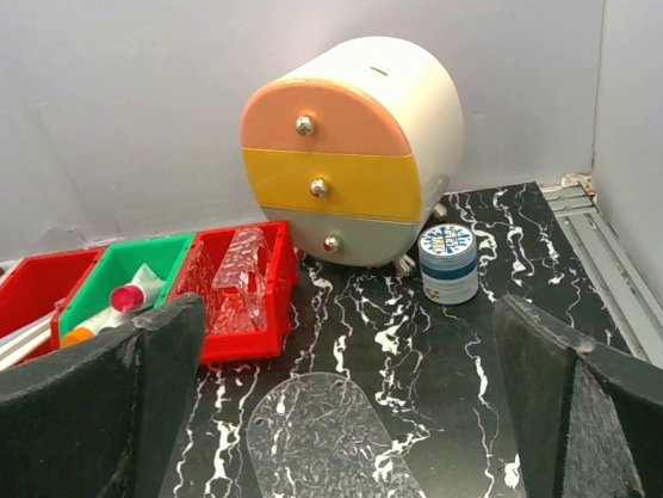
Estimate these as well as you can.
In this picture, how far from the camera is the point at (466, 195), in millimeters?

~764 millimeters

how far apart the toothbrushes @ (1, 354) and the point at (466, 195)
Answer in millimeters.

~624 millimeters

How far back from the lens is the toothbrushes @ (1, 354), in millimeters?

~601 millimeters

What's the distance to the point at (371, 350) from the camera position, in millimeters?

~551 millimeters

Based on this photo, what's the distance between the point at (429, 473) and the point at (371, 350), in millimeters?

~154 millimeters

